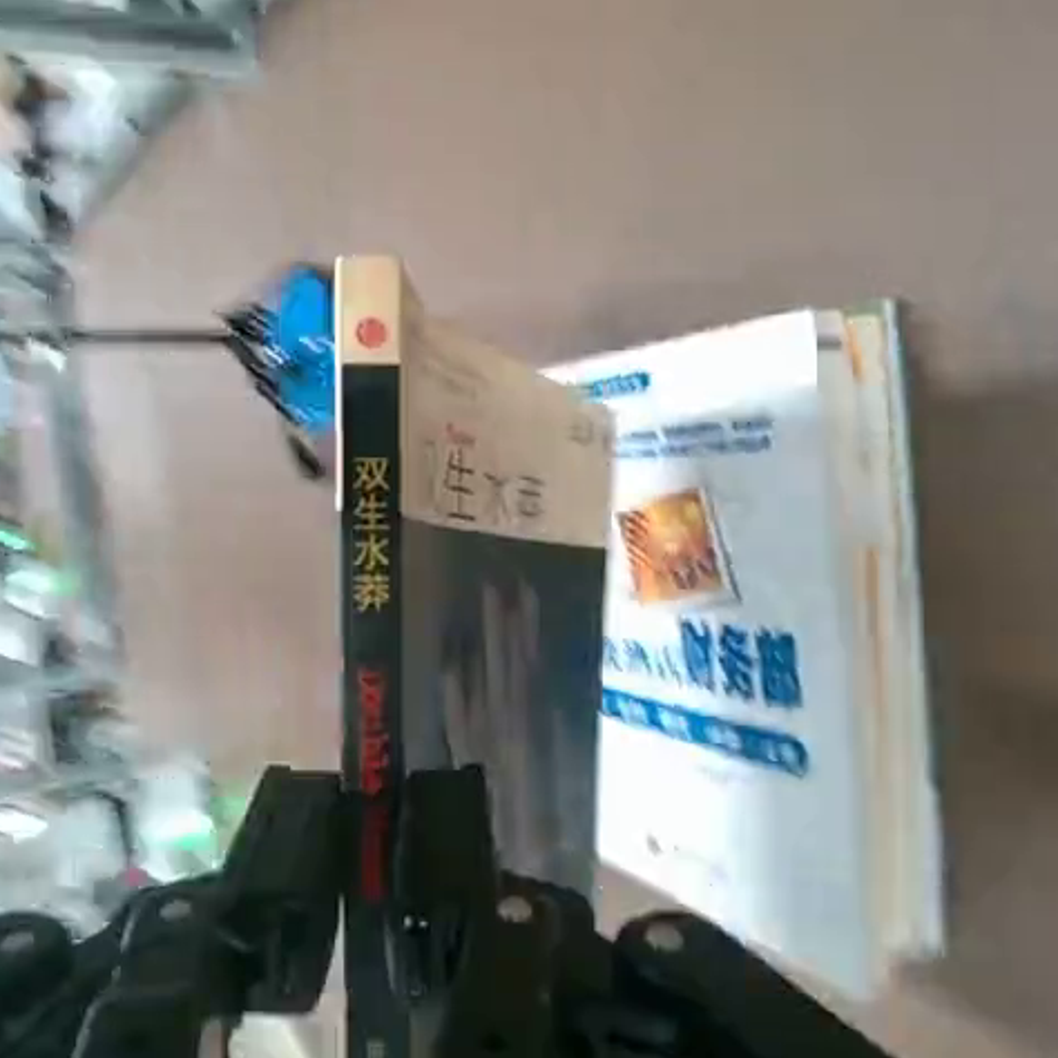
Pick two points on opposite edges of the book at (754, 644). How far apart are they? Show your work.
True span ≈ 24.2 cm
Edges: (721, 328), (789, 965)
Span in pixels = √((789 − 721)² + (965 − 328)²) = 641 px
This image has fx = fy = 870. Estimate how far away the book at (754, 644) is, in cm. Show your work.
Distance from the camera = focal length × true span / span in pixels = 870 × 24.2 / 641 = 32.8 cm
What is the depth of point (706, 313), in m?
0.37
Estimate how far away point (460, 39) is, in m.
0.49
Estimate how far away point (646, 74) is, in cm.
37.9
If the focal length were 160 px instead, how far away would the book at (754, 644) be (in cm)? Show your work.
Distance from the camera = focal length × true span / span in pixels = 160 × 24.2 / 641 = 6.0 cm
